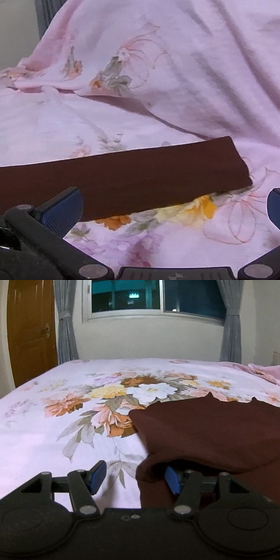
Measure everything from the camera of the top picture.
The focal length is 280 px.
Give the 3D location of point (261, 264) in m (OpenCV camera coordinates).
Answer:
(0.028, 0.030, 0.058)

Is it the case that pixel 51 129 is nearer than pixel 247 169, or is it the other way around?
pixel 247 169

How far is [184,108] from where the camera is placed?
1.173ft

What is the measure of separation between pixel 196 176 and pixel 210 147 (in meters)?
0.057

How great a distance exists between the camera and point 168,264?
0.664 ft

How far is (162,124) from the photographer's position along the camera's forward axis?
16.21 inches

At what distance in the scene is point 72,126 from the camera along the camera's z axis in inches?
17.37

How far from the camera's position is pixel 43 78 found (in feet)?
2.269

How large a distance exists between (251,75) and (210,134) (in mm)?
96

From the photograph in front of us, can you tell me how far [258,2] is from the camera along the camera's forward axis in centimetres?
27.9

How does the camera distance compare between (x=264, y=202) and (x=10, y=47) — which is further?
(x=10, y=47)

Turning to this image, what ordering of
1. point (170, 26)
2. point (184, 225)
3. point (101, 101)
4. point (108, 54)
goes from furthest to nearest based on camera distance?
point (101, 101) → point (108, 54) → point (170, 26) → point (184, 225)

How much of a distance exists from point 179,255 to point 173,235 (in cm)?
2.0

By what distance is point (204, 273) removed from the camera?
0.057 m

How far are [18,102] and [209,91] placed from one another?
475 mm

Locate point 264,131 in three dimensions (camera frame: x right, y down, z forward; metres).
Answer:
(0.148, -0.008, 0.311)

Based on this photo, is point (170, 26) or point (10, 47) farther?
point (10, 47)

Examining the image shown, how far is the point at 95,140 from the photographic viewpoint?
1.300ft

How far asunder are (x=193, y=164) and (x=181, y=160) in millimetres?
17

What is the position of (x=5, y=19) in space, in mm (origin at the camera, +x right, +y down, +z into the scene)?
(-929, -780, 1606)

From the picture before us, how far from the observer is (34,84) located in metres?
0.670

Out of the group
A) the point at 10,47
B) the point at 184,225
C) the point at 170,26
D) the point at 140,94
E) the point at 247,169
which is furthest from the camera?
the point at 10,47

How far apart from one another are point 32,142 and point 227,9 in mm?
340
